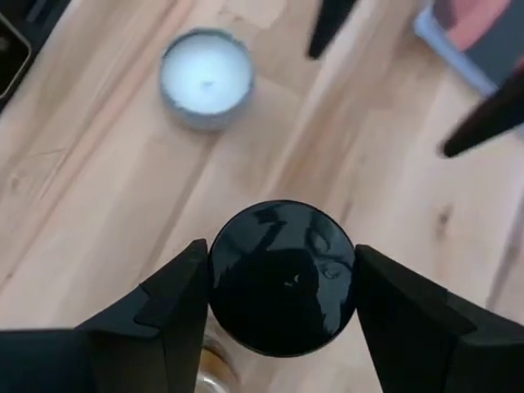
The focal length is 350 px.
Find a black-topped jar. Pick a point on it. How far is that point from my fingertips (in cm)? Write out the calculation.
Where the fingertips would meet: pixel (284, 260), depth ≈ 10.9 cm
Black-topped jar: pixel (283, 249), depth ≈ 10.0 cm
Ahead = object depth − fingertip depth = 10.0 − 10.9 = -0.9 cm
Right of the fingertips ≈ -0.1 cm
Down from the fingertips ≈ -0.5 cm
Straight-line distance = √(ahead² + right² + down²) = √((-0.9)² + (-0.1)² + (-0.5)²) = 1.0 cm
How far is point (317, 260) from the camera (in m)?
0.099
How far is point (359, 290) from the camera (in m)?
0.095
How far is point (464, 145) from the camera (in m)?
0.120
